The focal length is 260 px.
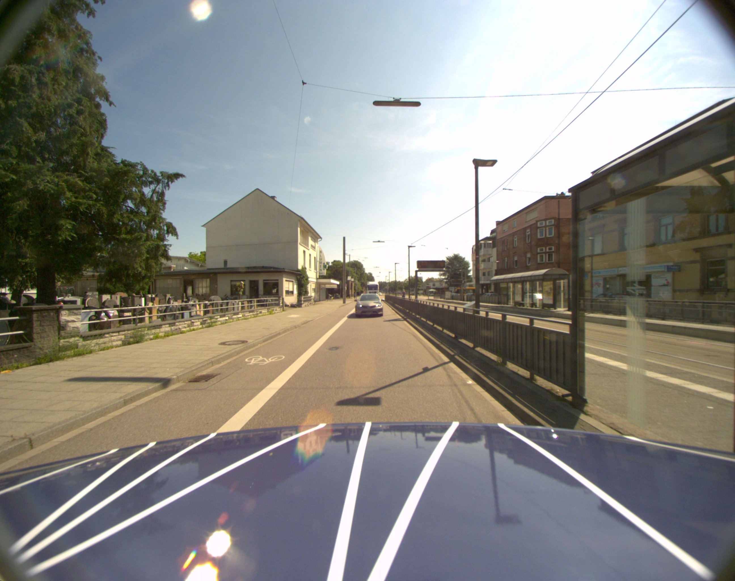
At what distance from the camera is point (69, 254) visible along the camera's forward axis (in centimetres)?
851

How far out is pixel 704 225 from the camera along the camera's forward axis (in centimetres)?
298

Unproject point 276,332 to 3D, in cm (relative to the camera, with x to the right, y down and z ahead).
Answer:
(-378, 158, 1055)

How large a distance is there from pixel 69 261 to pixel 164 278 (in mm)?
21569

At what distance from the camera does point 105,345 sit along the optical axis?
6373mm

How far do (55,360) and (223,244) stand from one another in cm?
3016

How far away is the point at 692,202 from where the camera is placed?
298 cm

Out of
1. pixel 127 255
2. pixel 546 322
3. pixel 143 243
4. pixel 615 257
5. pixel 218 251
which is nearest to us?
pixel 127 255

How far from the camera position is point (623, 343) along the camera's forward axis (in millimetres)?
8584

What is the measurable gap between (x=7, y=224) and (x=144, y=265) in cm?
320

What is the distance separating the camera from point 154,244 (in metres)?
10.1

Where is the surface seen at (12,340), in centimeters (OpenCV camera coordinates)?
(-656, 86, 474)

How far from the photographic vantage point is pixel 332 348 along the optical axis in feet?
25.5

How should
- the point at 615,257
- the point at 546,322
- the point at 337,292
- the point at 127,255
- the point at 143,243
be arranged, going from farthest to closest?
the point at 337,292 → the point at 615,257 → the point at 546,322 → the point at 143,243 → the point at 127,255

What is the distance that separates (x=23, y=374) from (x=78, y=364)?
79cm

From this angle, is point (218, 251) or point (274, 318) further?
point (218, 251)

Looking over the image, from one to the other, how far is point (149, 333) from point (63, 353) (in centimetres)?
217

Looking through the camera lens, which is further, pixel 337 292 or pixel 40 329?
pixel 337 292

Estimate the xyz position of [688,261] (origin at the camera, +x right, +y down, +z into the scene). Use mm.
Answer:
(23743, -2352, 19166)

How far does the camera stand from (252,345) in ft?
26.0

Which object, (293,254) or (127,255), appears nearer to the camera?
(127,255)

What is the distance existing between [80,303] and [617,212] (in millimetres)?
17441

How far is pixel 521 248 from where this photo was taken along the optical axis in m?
40.9
